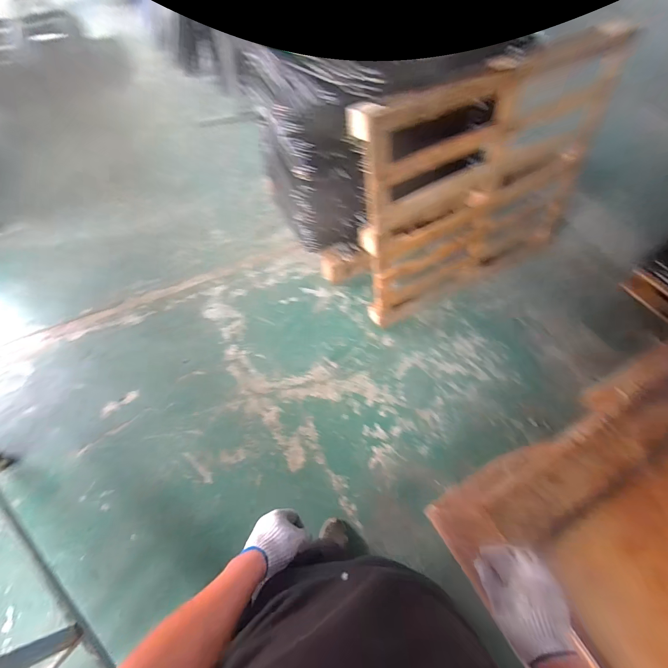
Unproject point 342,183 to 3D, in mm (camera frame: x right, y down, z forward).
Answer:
(38, -650, 1389)

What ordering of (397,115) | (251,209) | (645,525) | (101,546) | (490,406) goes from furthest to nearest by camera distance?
(251,209)
(490,406)
(101,546)
(397,115)
(645,525)

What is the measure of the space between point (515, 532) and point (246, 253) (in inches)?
73.61

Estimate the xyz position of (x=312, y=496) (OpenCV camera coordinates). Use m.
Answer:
(-0.091, 0.686, 1.357)

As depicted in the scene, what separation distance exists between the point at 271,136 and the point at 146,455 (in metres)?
1.561

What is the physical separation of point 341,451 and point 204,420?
0.658 metres

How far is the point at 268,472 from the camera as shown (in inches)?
55.47

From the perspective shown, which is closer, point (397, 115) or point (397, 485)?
point (397, 115)

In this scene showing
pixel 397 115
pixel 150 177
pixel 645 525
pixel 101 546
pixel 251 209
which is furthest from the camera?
pixel 251 209

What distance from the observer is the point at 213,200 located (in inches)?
90.03

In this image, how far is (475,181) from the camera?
1408mm

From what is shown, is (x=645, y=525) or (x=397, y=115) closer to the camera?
(x=645, y=525)

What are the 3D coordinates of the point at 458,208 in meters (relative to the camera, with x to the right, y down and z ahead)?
(0.564, -0.570, 1.457)

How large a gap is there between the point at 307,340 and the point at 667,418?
4.378 feet

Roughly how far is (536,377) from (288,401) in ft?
4.493

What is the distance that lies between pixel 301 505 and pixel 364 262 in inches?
46.73

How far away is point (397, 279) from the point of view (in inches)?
65.29

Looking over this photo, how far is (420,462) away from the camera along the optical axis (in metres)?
1.445

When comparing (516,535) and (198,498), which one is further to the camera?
(198,498)

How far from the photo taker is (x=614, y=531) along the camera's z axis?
0.626 m

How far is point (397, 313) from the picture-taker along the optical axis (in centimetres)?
171.1

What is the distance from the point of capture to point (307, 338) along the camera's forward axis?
170.6 cm

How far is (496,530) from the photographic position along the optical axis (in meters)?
0.643
